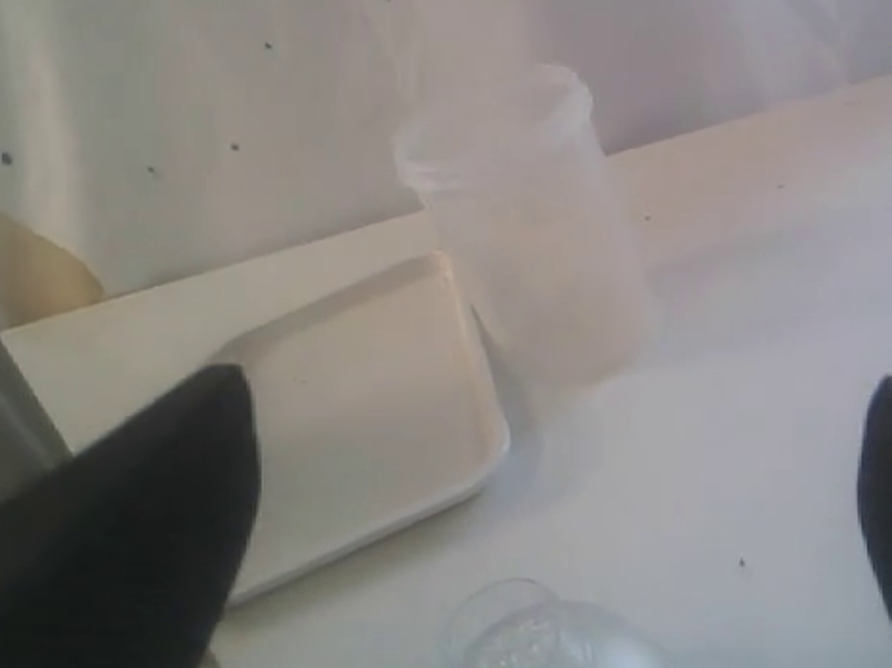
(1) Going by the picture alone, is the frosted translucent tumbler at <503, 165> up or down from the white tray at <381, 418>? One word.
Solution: Up
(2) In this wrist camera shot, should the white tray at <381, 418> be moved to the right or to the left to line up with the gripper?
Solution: Right
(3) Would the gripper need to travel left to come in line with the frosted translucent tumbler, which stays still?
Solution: Yes
